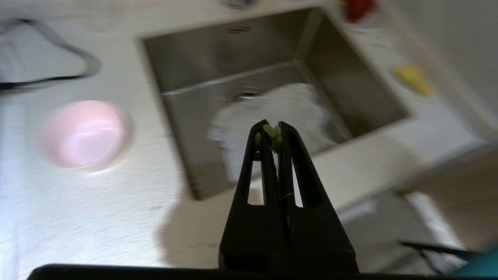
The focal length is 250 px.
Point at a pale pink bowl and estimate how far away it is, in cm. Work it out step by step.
Pixel: (85, 131)
Edges: (80, 102), (91, 166)
Size in pixels = sqrt((91 - 80)^2 + (166 - 102)^2) = 65 px
Physical size ≈ 10.8 cm
Distance from the camera = focal length * physical size / size in pixels = 250 * 10.8 / 65 = 41.5 cm
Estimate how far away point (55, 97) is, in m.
0.460
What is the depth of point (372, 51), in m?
0.623
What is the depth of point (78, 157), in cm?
41.9
